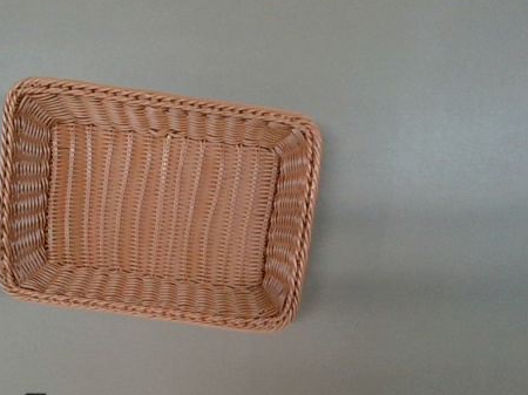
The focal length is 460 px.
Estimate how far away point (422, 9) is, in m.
0.527
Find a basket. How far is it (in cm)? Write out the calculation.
Pixel: (151, 204)
Edges: (137, 314), (167, 94)
Apparent size = sqrt((167 - 137)**2 + (314 - 94)**2) = 222 px
True size ~ 24.4 cm
Distance from the camera = focal length * true size / apparent size = 460 * 24.4 / 222 = 50.6 cm
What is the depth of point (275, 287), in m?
0.543
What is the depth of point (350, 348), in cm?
58.6
